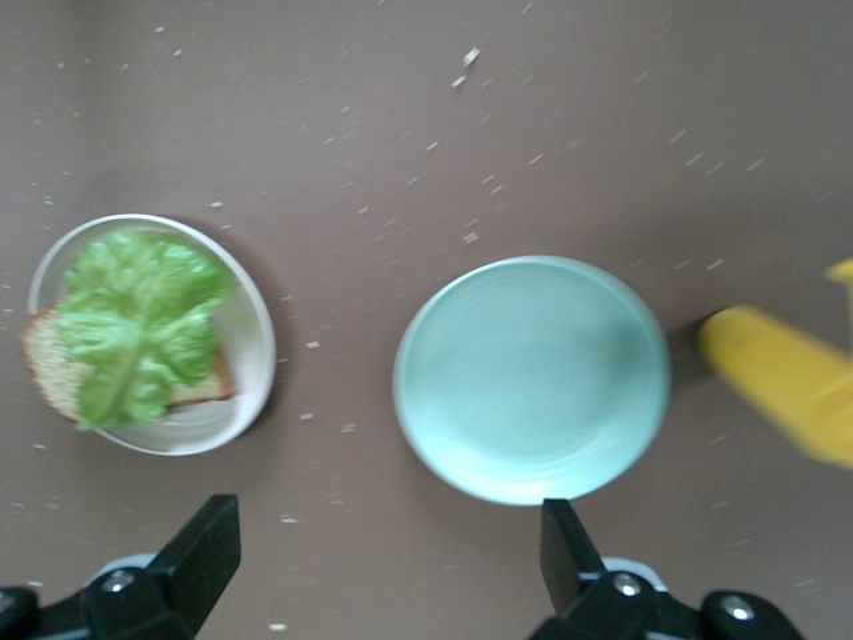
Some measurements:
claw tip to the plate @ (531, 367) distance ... 25.4 cm
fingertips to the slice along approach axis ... 24.3 cm
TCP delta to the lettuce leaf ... 19.9 cm to the left / 5.8 cm up / 23.0 cm forward
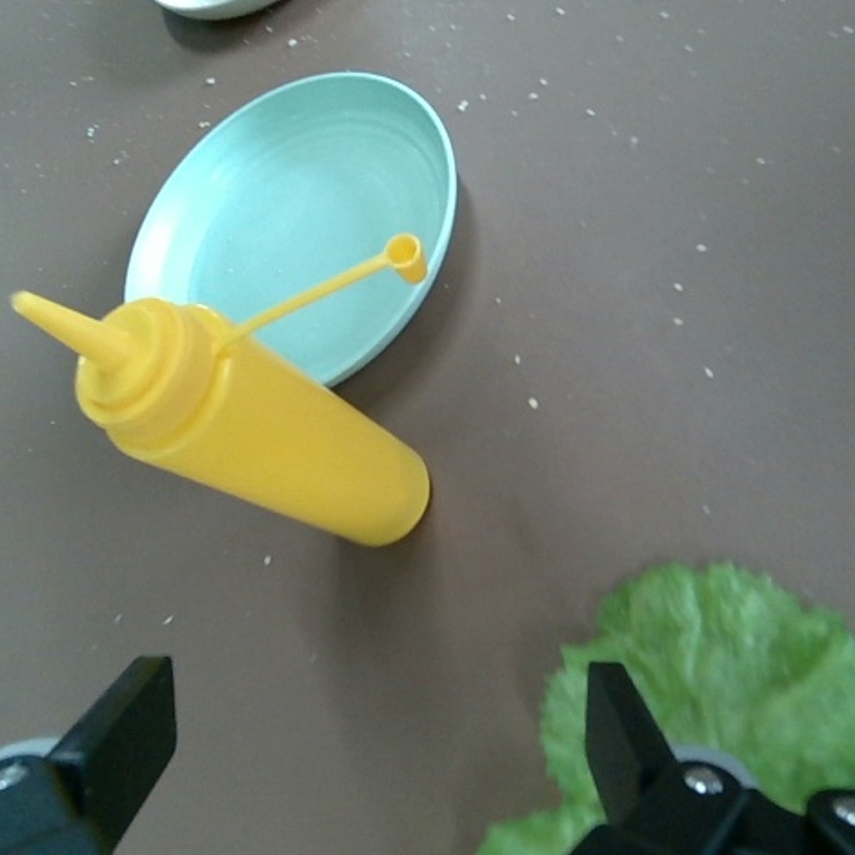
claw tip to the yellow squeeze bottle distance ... 8.7 cm
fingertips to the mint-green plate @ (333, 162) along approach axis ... 24.7 cm
